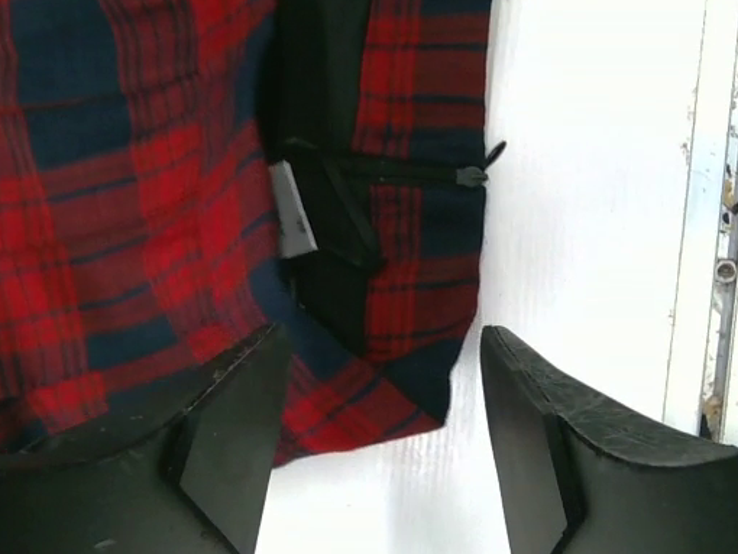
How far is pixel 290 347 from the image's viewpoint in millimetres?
158

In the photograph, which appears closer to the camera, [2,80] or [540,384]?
[540,384]

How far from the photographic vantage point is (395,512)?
0.241 metres

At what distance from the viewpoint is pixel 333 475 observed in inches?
9.72

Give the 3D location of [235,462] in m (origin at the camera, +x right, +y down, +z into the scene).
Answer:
(-0.025, 0.034, 0.106)

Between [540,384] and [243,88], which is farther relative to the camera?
[243,88]

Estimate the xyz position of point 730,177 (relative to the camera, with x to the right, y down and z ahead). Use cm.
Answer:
(13.1, -3.6, 19.6)

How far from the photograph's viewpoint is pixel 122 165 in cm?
22.3

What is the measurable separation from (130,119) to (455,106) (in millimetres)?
124

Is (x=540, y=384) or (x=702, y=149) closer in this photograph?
(x=540, y=384)

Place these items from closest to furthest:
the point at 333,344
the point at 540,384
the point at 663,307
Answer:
the point at 540,384, the point at 333,344, the point at 663,307

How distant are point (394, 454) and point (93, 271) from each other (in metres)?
0.143

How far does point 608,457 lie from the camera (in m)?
0.060

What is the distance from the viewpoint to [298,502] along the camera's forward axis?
9.94 inches

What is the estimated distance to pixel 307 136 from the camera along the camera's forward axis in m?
0.223

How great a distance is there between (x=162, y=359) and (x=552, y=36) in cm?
19.3

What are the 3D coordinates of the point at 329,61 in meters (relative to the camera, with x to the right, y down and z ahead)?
(-0.015, -0.083, 0.218)

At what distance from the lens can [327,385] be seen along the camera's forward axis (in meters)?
0.178

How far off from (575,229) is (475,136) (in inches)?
2.06

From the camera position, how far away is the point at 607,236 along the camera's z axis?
0.686 ft

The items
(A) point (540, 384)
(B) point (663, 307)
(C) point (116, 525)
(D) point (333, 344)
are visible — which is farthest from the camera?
(B) point (663, 307)

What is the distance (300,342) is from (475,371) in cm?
8.6

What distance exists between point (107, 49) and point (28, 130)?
45mm
